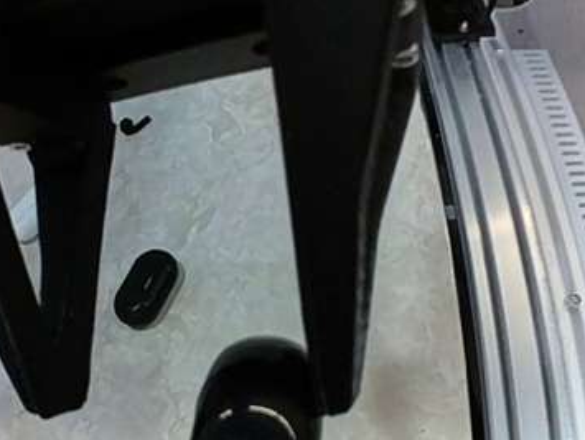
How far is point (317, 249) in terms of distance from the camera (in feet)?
0.250

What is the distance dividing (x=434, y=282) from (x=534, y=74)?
25.3cm

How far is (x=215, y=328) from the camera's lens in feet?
1.376

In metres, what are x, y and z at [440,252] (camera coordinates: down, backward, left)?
(0.024, -0.423, -0.114)

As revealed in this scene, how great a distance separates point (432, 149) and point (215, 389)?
437 mm

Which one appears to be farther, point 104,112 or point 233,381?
point 104,112

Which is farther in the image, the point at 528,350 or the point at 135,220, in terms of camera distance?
the point at 135,220

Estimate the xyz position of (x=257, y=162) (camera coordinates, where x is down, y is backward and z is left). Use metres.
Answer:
(-0.052, -0.505, 0.031)

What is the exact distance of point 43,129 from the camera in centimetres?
11.5

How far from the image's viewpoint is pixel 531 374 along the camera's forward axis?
35.7 centimetres

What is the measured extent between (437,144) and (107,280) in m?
0.315

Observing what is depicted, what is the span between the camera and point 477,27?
55.1 cm

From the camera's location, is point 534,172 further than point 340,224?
Yes

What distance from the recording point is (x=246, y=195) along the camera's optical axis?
486mm

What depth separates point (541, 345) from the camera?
36.9cm

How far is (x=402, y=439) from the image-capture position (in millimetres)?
350

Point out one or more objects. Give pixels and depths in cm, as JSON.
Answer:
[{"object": "metal rail", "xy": [546, 294], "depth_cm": 38.7}]

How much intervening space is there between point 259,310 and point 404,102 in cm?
32.6
